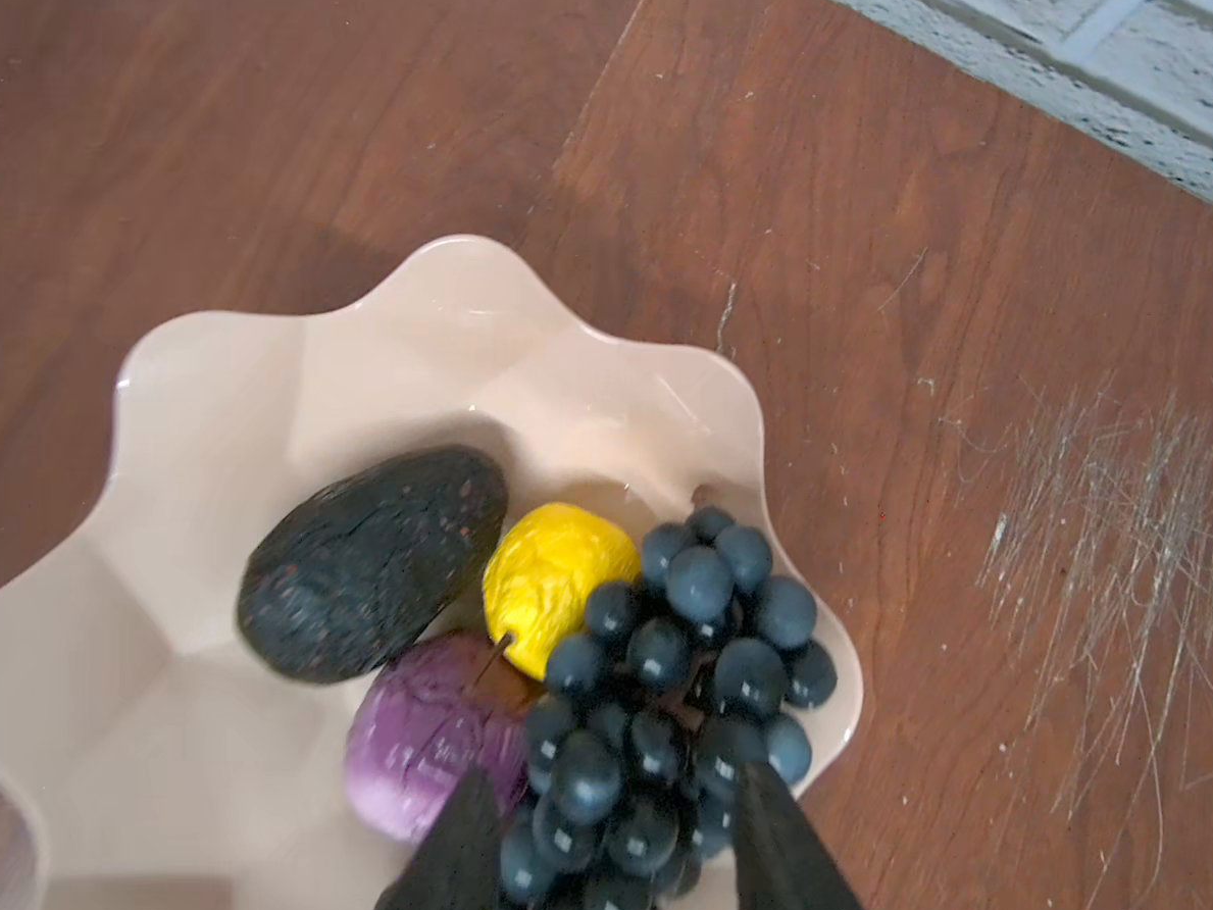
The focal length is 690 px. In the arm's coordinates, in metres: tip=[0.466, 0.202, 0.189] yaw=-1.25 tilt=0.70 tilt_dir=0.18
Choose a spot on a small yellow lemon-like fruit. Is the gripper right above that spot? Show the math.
Small yellow lemon-like fruit: at (565, 551)
Spot straight below the gripper: (566, 692)
Error right in the picture ≈ 0.001 m
Error up in the picture ≈ 0.038 m
Picture right, in the arm's axes = (cos(yaw), sin(yaw)) = (cos(-1.25), sin(-1.25)) = (0.315, -0.949)
Picture up, in the arm's axes = (-sin(yaw), cos(yaw)) = (0.949, 0.315)
Move = error right * picture right + error up * picture up = 0.001 * (0.315, -0.949) + 0.038 * (0.949, 0.315) = (0.036, 0.011) m
Goal = tip + move = (0.466, 0.202) + (0.036, 0.011) = (0.502, 0.213) m
Distance to move = sqrt(0.036^2 + 0.011^2) = 0.038 m
Lined up (within 0.02 m)? 0.038 >= 0.02, so no
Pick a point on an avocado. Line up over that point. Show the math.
Avocado: at (382, 547)
Spot straight below the gripper: (566, 692)
Error right in the picture ≈ -0.055 m
Error up in the picture ≈ 0.038 m
Picture right, in the arm's axes = (cos(yaw), sin(yaw)) = (cos(-1.25), sin(-1.25)) = (0.315, -0.949)
Picture up, in the arm's axes = (-sin(yaw), cos(yaw)) = (0.949, 0.315)
Move = error right * picture right + error up * picture up = -0.055 * (0.315, -0.949) + 0.038 * (0.949, 0.315) = (0.019, 0.064) m
Goal = tip + move = (0.466, 0.202) + (0.019, 0.064) = (0.485, 0.266) m
Distance to move = sqrt(0.019^2 + 0.064^2) = 0.067 m
Lined up before the move (within 0.02 m)? 0.067 >= 0.02, so no
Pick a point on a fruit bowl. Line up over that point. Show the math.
Fruit bowl: at (163, 760)
Spot straight below the gripper: (566, 692)
Error right in the picture ≈ -0.125 m
Error up in the picture ≈ -0.024 m
Picture right, in the arm's axes = (cos(yaw), sin(yaw)) = (cos(-1.25), sin(-1.25)) = (0.315, -0.949)
Picture up, in the arm's axes = (-sin(yaw), cos(yaw)) = (0.949, 0.315)
Move = error right * picture right + error up * picture up = -0.125 * (0.315, -0.949) + (-0.024) * (0.949, 0.315) = (-0.062, 0.111) m
Goal = tip + move = (0.466, 0.202) + (-0.062, 0.111) = (0.404, 0.313) m
Distance to move = sqrt((-0.062)^2 + 0.111^2) = 0.127 m
Lined up before the move (within 0.02 m)? 0.127 >= 0.02, so no
